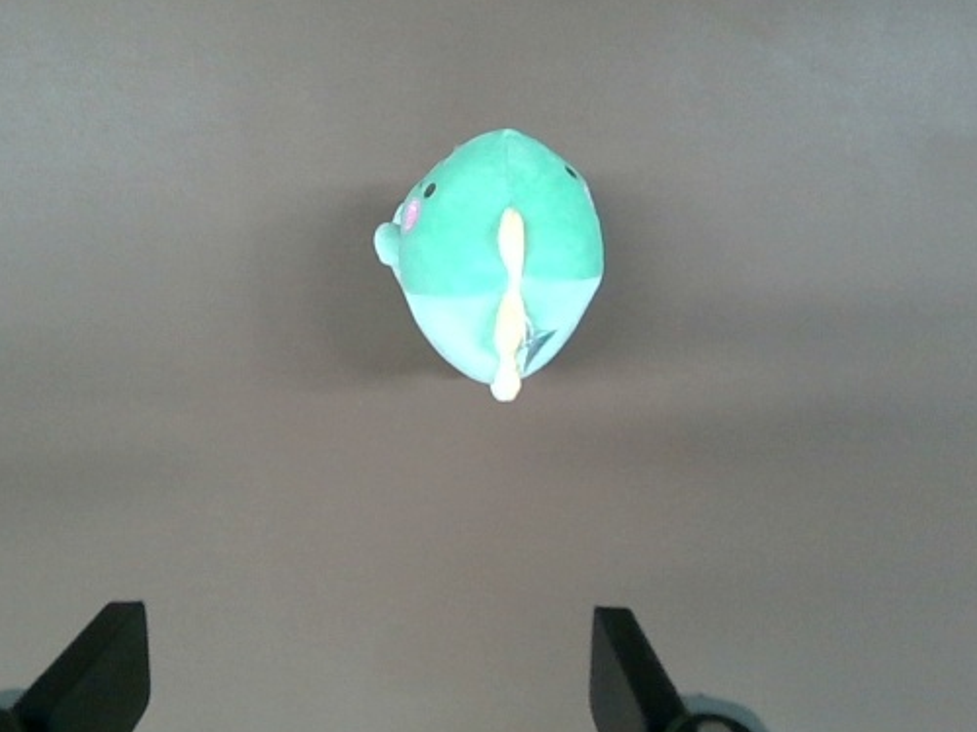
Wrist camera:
Operator: Distance between end-effector fingertips and the green plush dinosaur, in inches?
Robot: About 9 inches
